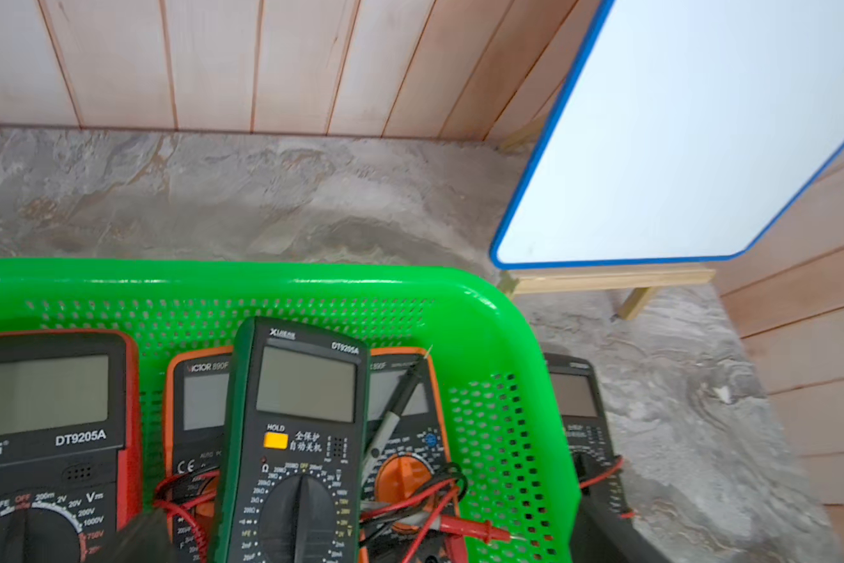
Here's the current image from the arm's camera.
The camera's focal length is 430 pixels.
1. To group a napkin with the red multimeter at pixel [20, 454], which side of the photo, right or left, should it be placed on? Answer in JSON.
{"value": "left"}
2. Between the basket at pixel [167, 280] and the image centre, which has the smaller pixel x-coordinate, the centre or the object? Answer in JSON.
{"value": "the object"}
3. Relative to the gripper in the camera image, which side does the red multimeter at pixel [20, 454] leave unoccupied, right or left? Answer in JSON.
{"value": "right"}
